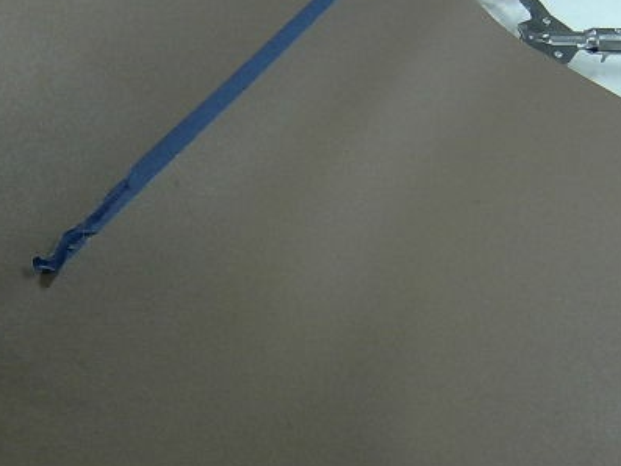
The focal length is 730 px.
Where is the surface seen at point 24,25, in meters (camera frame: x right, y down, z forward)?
(-0.126, -0.092, 0.334)

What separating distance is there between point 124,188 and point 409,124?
0.13m

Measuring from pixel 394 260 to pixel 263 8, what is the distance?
0.15 metres

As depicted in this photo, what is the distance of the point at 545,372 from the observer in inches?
11.03

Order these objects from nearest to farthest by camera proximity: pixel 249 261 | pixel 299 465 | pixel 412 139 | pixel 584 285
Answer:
1. pixel 299 465
2. pixel 249 261
3. pixel 584 285
4. pixel 412 139

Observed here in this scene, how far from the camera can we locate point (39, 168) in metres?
0.29

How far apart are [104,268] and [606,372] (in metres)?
0.20

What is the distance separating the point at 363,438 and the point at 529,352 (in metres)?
0.08

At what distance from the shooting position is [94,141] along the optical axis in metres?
0.30

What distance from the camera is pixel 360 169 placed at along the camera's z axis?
0.32 metres

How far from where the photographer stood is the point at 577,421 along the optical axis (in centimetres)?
27.1

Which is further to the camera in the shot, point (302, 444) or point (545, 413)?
point (545, 413)

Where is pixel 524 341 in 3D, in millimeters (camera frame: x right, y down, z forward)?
(86, 44, 287)

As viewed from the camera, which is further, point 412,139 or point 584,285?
point 412,139

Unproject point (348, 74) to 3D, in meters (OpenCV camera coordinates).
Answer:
(0.018, -0.076, 0.353)

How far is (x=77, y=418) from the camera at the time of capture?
242mm

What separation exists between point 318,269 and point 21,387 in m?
0.11

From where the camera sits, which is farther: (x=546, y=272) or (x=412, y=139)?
(x=412, y=139)

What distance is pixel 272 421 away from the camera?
25.2 centimetres

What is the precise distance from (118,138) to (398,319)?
0.451ft

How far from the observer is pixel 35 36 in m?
0.33

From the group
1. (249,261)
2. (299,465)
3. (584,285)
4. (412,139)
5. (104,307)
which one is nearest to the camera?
(299,465)

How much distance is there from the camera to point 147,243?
283 mm
